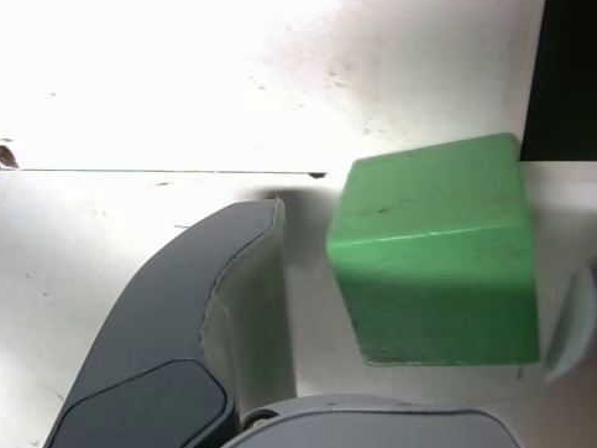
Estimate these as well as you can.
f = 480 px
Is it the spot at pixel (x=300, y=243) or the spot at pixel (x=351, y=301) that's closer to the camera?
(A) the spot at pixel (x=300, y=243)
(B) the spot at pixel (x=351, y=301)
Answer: (B) the spot at pixel (x=351, y=301)
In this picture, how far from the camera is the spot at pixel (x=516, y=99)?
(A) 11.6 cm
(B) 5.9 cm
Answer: (A) 11.6 cm
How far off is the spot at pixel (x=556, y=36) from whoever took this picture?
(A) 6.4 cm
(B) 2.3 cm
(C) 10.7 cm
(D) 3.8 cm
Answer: (C) 10.7 cm
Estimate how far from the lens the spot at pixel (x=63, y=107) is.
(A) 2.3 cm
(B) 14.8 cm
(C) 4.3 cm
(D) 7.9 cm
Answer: (B) 14.8 cm
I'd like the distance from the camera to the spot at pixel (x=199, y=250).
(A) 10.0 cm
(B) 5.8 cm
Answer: (A) 10.0 cm
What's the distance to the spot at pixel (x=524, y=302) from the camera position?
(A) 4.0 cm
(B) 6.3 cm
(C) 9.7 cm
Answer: (C) 9.7 cm
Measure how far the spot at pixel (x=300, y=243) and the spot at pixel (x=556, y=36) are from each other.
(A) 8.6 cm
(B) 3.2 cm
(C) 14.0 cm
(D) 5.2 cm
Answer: (A) 8.6 cm
